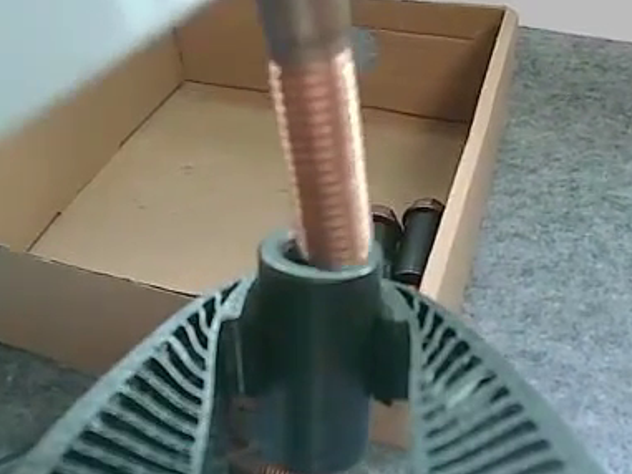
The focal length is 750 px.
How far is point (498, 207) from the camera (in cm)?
33.1
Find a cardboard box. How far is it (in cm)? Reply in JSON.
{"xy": [135, 199], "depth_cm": 35.0}
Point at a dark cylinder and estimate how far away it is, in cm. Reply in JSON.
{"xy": [307, 320], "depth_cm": 10.0}
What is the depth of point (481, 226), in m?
0.32
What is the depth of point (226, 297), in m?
0.11
